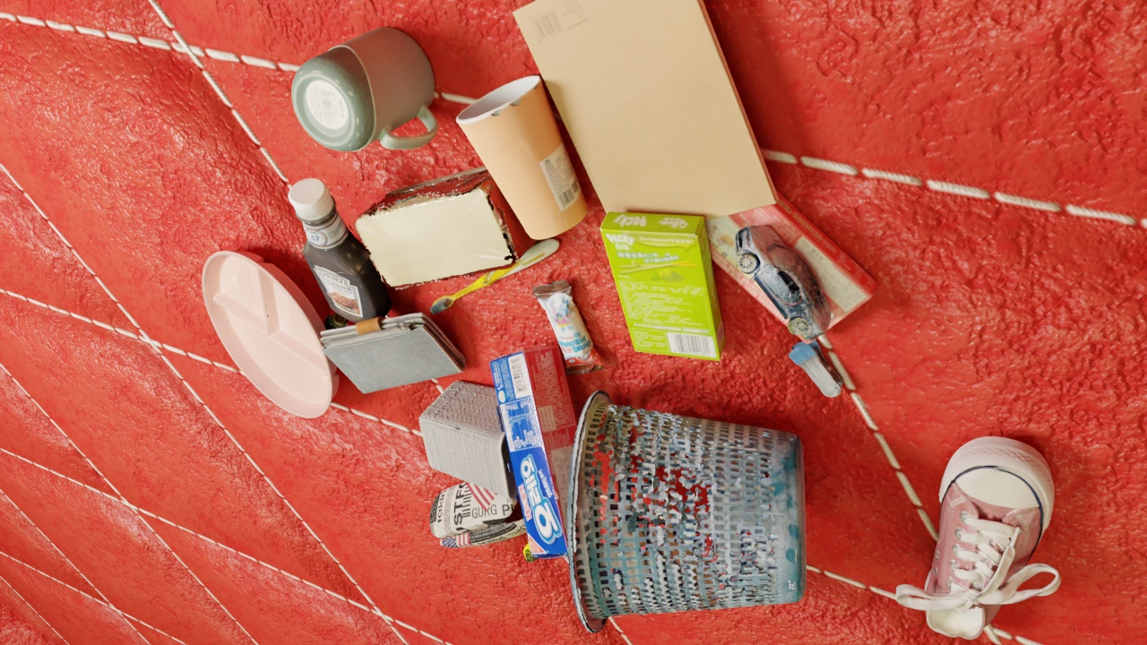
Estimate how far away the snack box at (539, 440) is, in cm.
83.4
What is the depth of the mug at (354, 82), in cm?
71.7
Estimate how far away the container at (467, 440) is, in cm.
91.4
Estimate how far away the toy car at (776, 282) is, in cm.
64.3
